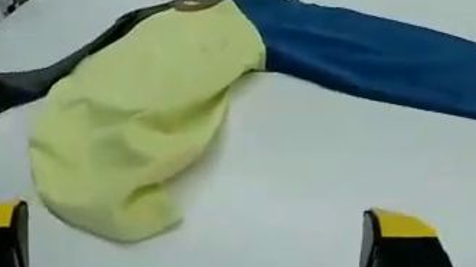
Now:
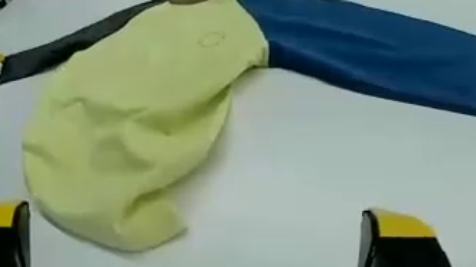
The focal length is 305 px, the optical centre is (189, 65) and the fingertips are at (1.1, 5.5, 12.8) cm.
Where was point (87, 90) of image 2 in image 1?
[92, 91]
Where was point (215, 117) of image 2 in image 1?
[213, 117]
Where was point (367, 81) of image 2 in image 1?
[362, 85]
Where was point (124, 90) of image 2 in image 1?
[127, 91]
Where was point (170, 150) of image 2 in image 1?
[169, 147]
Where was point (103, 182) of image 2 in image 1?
[103, 177]
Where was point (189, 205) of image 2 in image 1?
[185, 198]
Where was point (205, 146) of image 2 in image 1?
[202, 144]
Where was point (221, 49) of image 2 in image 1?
[220, 54]
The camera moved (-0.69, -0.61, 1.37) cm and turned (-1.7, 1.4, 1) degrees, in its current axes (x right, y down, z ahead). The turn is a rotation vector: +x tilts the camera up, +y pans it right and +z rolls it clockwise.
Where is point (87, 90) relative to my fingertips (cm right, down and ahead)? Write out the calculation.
In image 1: (92, 91)
Lens distortion: small
With the camera's turn undone = (92, 91) rotated by (1.7, -1.4, -1) degrees = (84, 84)
Shift in y = 84 - 90 = -6 px, too small to triangulate
Depth by eye: about 35.8 cm
Right of the camera: about -12.6 cm
Down from the camera: about 3.0 cm
Offset = (right, down, depth) - fingertips = (-12.6, 3.0, 35.8) - (1.1, 5.5, 12.8) = (-13.7, -2.5, 23.0) cm
Would closing now pinch that exact spot? no
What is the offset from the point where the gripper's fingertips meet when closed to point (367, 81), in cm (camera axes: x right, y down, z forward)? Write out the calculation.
In image 1: (362, 85)
Lens distortion: too large to triangulate
Depth by eye: about 22.5 cm
Right of the camera: about 14.9 cm
Down from the camera: about 1.3 cm
Offset = (right, down, depth) - fingertips = (14.9, 1.3, 22.5) - (1.1, 5.5, 12.8) = (13.8, -4.2, 9.7) cm
Would closing now pinch that exact spot? no
